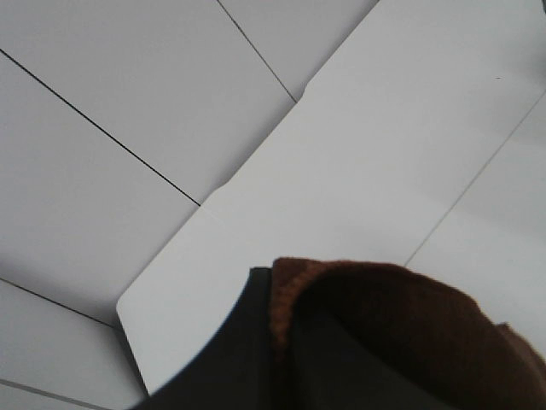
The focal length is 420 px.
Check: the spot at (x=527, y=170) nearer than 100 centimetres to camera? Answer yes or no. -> Yes
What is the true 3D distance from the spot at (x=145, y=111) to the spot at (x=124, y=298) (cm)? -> Approximately 51.3 centimetres
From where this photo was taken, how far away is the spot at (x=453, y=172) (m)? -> Approximately 0.751 metres
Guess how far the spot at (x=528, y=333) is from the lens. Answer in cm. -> Approximately 55.0 centimetres
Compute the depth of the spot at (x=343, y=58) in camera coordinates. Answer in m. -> Approximately 1.159 metres
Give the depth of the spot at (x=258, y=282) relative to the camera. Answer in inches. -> Approximately 4.2 inches
